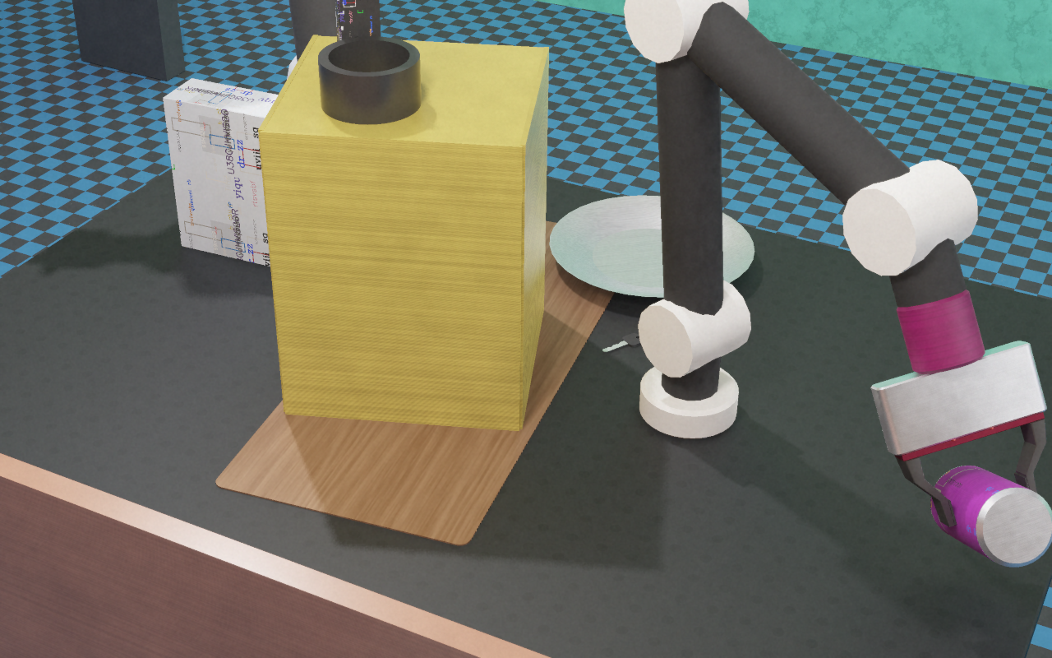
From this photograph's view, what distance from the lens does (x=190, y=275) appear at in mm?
1823

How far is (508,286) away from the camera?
1.48m

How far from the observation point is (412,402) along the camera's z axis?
1.57m

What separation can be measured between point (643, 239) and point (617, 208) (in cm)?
6.4

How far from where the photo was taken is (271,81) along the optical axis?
14.231ft

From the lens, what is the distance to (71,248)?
1.87 meters

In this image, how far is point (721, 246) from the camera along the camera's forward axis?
149.4 centimetres

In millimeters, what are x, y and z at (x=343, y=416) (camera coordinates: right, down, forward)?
(-186, 89, 1584)

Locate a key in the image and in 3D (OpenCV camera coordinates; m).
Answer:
(625, 342), at (0.109, 0.015, 1.708)

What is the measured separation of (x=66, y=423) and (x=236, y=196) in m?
0.36

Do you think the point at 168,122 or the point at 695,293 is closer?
the point at 695,293

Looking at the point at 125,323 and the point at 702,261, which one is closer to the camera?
the point at 702,261

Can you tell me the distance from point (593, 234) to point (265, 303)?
0.41m

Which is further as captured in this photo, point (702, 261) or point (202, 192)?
point (202, 192)

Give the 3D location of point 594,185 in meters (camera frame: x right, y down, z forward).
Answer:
(0.170, -0.354, 3.834)

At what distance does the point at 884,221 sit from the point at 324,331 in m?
0.56

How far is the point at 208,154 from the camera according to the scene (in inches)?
70.49

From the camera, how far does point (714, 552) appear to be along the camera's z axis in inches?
55.93

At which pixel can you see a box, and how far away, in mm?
[219, 168], 1795 mm
